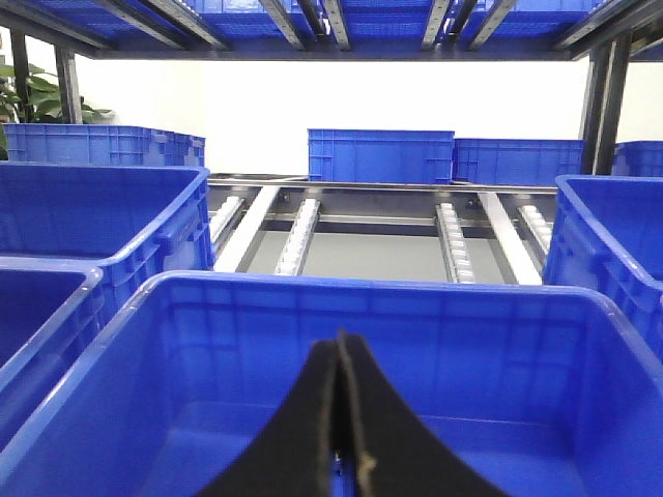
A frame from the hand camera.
(1) Please tell me the depth of the spot at (495, 26) as seen from the camera.
Solution: In camera coordinates, the spot at (495, 26) has a depth of 149.4 centimetres.
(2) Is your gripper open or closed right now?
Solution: It looks closed, with its dark fingers together.
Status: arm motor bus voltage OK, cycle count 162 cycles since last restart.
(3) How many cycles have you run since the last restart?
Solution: I have run 162 cycles since the last restart.
(4) How far does the camera sit from the box near (466, 353)?
Solution: The range from the camera to the box near (466, 353) is 49.0 centimetres.
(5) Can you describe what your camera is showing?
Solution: I see an open blue bin in front of me, with more blue bins on the sides, a metal rack with sloping roller rails behind it, and a dark, blurry gripper at the bottom of the view.
(6) Please tell me the depth of the spot at (70, 45) as seen from the camera.
Solution: From where the picture was taken, the spot at (70, 45) is about 183.7 centimetres away.
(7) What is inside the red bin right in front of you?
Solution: That bin is blue, not red, and it looks empty.
(8) What depth would a depth sensor at the camera report for the spot at (647, 279)?
Solution: The spot at (647, 279) sits 48.0 centimetres from the camera.
